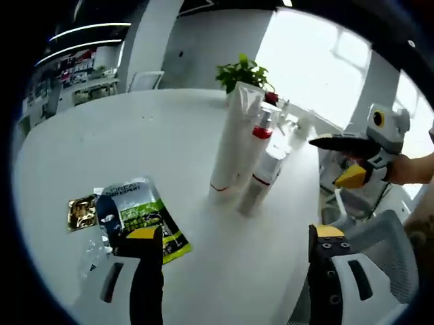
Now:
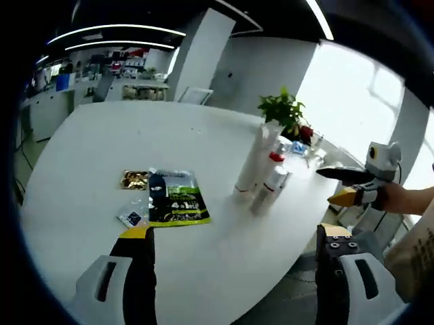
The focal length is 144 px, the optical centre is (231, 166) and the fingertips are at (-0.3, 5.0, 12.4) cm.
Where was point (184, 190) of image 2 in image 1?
[143, 210]
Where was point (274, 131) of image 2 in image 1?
[255, 95]
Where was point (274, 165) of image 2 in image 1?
[261, 145]
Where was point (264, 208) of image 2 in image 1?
[258, 205]
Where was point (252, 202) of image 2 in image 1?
[240, 202]
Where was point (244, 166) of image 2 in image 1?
[219, 155]
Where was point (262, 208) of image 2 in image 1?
[255, 207]
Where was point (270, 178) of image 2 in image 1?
[260, 164]
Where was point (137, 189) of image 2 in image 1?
[88, 227]
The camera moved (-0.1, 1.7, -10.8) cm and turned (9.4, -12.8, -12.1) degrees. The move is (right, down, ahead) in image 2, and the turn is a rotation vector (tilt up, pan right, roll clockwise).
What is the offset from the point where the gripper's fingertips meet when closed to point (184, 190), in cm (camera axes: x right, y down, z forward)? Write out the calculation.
Match in image 1: (143, 210)
Lens distortion: noticeable, but triangulation still works here
Corrected for the turn = (143, 210) rotated by (-9.4, 12.8, 12.1) degrees = (170, 215)
Disparity in y = 215 - 190 = 25 px
Pixels from centre = 215 - 166 = 49 px
Depth = (focal length · move down - pixels from centre · move ahead) / disparity = (144 · 1.7 - 49 · (-10.8)) / 25 = (244.8 - (-529.2)) / 25 = 774 / 25 = 31.0 cm
Right of the camera ≈ -10.6 cm
Down from the camera ≈ 5.6 cm
Offset = (right, down, depth) - fingertips = (-10.6, 5.6, 31.0) - (-0.3, 5.0, 12.4) = (-10.3, 0.6, 18.6) cm
Would the fingertips close on that exact spot? no
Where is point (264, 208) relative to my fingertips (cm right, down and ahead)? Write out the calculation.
Match in image 1: (258, 205)
Lens distortion: small
Corrected for the turn = (258, 205) rotated by (-9.4, 12.8, 12.1) degrees = (283, 245)
Disparity in y = 245 - 208 = 37 px
Pixels from centre = 245 - 166 = 79 px
Depth = (focal length · move down - pixels from centre · move ahead) / disparity = (144 · 1.7 - 79 · (-10.8)) / 37 = (244.8 - (-853.2)) / 37 = 1098 / 37 = 29.7 cm
Right of the camera ≈ 7.3 cm
Down from the camera ≈ 9.1 cm
Offset = (right, down, depth) - fingertips = (7.3, 9.1, 29.7) - (-0.3, 5.0, 12.4) = (7.6, 4.1, 17.3) cm
Would the fingertips close on that exact spot? no
